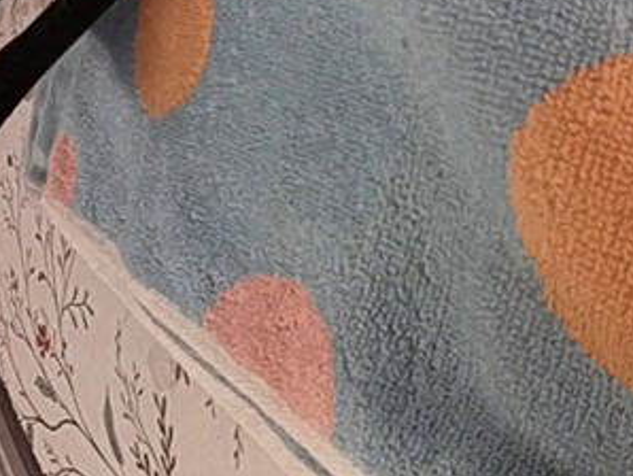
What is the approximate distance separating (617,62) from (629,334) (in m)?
0.035

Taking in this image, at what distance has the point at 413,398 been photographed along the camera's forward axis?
0.118m

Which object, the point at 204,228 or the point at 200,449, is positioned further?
the point at 200,449

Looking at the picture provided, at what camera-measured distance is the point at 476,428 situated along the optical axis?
10.9 cm

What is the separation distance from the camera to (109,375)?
0.249 meters

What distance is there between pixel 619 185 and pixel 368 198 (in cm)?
4.9

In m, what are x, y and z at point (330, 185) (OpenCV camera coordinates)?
(0.003, -0.010, 0.133)

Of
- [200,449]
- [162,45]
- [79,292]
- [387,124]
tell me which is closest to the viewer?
[387,124]

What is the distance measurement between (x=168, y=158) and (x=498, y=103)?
0.318ft

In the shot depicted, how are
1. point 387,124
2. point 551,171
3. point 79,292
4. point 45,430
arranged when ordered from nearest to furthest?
point 551,171 < point 387,124 < point 79,292 < point 45,430

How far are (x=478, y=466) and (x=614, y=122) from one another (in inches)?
2.23

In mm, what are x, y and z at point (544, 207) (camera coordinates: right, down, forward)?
(31, -4, 95)

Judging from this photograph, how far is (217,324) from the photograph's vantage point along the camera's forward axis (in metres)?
0.157

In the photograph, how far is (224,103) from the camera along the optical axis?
0.515 feet

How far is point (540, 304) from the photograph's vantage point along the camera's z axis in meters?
0.098

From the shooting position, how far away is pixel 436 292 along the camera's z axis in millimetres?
114

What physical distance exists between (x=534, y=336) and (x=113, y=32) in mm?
154

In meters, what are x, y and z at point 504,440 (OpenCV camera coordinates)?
(0.028, 0.031, 0.105)

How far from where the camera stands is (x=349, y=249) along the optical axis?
130 millimetres

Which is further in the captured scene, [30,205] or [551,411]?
[30,205]

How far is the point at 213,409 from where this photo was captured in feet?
0.637

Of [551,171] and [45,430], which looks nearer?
[551,171]

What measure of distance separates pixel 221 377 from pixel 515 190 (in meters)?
0.089
